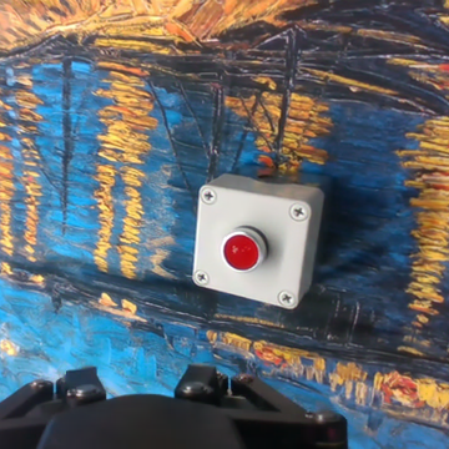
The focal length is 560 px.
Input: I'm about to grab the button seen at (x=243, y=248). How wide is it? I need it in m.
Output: 0.028 metres
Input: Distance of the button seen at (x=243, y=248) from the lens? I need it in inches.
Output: 14.3 inches
